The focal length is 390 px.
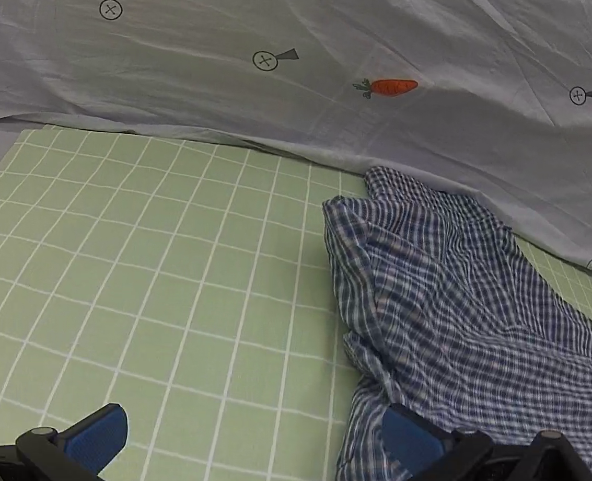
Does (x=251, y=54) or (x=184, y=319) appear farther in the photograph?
(x=251, y=54)

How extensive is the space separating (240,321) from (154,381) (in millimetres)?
80

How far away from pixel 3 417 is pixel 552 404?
0.437 metres

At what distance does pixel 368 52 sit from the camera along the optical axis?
39.3 cm

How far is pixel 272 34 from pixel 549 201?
443 mm

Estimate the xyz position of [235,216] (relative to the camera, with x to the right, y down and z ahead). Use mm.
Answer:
(-57, -23, 372)

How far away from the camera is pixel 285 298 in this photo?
0.315 m

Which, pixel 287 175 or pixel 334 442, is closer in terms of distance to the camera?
pixel 334 442

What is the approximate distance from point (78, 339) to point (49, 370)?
0.032 metres

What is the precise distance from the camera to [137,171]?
0.389m

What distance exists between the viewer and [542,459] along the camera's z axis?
0.070 metres

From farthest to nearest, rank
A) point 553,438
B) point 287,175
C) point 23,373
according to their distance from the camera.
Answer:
point 287,175
point 23,373
point 553,438

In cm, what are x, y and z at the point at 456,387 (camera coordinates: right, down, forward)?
(12.4, 10.4, 26.2)

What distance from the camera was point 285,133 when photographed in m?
0.468

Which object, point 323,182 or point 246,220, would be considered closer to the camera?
point 246,220

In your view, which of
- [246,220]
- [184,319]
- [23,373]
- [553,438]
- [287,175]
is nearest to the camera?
[553,438]

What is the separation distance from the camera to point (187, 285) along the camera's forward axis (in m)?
0.299

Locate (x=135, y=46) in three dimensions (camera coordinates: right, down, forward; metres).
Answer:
(-0.175, -0.234, 0.387)

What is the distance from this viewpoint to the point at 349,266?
27.9 centimetres

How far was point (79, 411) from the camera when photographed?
203 millimetres

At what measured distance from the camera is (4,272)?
259 mm

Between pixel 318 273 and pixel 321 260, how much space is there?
0.017 metres

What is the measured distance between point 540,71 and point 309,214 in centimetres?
34.6
